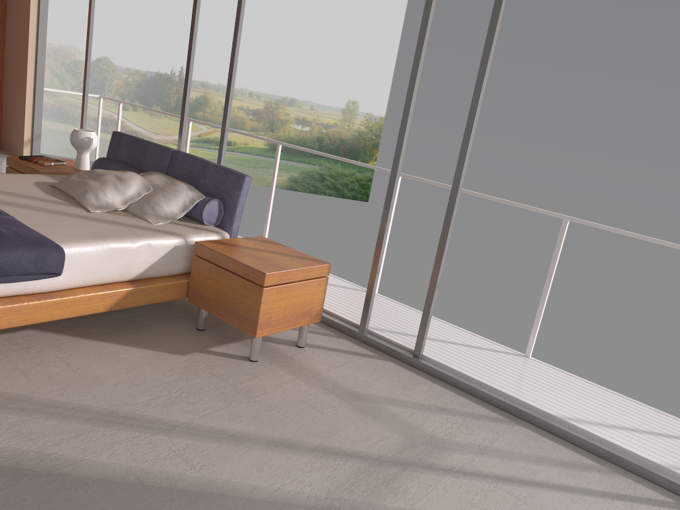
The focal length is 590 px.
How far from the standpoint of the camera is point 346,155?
80.6ft

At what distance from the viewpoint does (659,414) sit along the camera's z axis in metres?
3.55

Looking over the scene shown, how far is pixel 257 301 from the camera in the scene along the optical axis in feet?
10.7

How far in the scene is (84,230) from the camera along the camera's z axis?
3.35 m

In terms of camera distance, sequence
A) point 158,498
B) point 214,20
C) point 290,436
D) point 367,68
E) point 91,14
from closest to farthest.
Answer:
point 158,498 < point 290,436 < point 91,14 < point 214,20 < point 367,68

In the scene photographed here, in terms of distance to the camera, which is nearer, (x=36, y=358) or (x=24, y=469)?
(x=24, y=469)

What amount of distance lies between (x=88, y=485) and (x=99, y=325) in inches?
58.5

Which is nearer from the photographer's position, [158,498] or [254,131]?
[158,498]

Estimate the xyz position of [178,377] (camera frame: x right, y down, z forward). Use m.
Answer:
(-0.84, 0.64, 3.08)

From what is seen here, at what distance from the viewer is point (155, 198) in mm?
3938

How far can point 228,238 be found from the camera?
391 centimetres

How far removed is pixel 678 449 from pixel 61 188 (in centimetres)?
416

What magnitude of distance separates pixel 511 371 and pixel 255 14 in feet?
70.6

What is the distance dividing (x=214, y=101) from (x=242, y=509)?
22361 mm

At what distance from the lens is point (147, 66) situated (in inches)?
873

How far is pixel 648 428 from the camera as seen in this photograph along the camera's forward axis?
334 centimetres

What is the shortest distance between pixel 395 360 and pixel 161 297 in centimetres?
151

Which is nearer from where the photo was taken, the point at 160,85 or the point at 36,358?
the point at 36,358

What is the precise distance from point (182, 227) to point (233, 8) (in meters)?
20.7

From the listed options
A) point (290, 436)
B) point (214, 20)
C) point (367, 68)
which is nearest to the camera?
point (290, 436)

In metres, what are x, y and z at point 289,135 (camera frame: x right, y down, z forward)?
(-2.06, -4.86, 23.88)

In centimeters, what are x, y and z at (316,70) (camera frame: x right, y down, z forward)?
(-94, -732, 2338)

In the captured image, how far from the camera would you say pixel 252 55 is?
22.8 m
